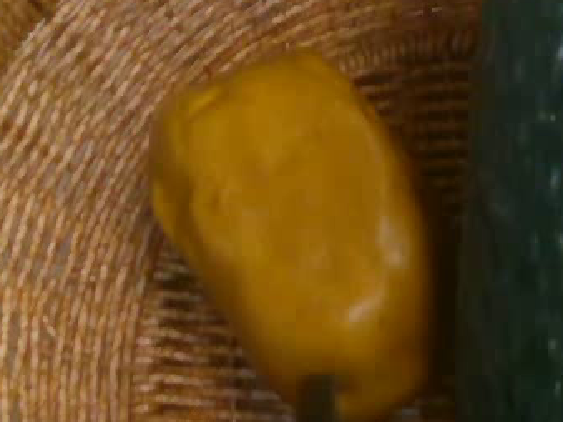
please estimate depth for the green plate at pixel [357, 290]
I can't spot any green plate.

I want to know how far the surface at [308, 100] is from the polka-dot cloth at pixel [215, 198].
I don't see any polka-dot cloth in this image.

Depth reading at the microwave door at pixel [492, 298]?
I don't see any microwave door in this image.

